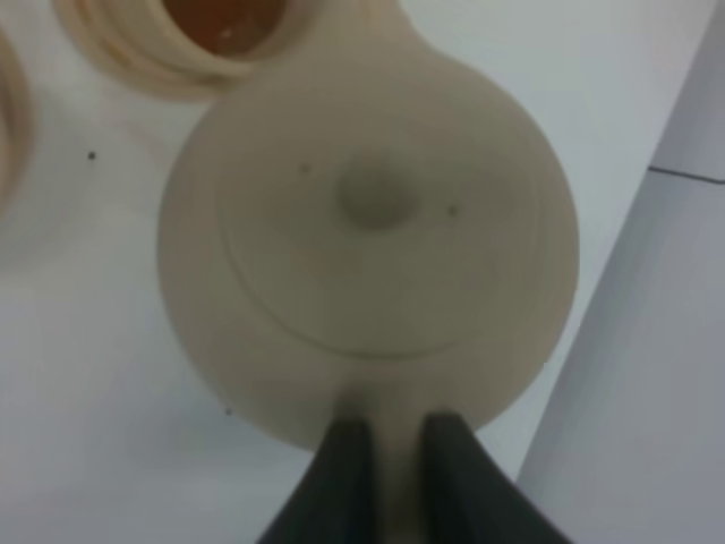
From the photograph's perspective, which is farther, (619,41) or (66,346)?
(619,41)

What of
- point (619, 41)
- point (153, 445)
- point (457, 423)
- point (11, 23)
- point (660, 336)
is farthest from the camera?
point (660, 336)

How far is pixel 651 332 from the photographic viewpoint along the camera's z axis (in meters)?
0.43

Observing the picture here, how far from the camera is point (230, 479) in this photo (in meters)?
0.29

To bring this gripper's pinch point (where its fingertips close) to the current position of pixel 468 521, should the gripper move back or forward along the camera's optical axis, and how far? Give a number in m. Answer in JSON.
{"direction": "back", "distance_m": 0.037}

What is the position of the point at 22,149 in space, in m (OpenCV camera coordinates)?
(-0.101, -0.036, 0.205)

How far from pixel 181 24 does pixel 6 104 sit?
57 millimetres

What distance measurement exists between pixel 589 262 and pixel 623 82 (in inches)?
4.24

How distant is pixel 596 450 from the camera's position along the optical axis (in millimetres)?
429

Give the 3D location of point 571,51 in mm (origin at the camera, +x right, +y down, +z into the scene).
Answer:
(101, -109, 343)

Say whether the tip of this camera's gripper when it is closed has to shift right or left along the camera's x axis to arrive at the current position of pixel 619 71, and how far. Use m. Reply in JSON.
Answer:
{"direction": "right", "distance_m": 0.132}

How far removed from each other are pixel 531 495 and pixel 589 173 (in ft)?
0.68

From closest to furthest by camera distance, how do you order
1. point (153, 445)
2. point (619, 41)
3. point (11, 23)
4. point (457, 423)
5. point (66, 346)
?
point (457, 423) < point (11, 23) < point (66, 346) < point (153, 445) < point (619, 41)

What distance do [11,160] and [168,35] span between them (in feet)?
0.20

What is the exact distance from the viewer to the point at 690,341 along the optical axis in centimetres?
41.5

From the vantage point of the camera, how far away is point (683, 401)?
40.7 cm

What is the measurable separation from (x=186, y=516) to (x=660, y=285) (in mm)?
312

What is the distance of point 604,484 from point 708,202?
0.607ft

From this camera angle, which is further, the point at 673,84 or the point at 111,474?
the point at 673,84

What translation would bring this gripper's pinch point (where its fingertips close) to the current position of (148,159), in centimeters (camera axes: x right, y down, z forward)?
(-7.4, -6.8, 11.0)

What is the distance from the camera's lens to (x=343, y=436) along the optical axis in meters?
0.11

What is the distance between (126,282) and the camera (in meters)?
0.24

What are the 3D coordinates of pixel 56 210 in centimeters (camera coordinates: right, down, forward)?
(-9.6, -2.0, 21.7)

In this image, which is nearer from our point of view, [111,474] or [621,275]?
[111,474]

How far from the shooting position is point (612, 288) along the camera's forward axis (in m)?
0.44

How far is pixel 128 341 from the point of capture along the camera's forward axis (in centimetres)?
24.5

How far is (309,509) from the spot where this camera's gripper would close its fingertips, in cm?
3.5
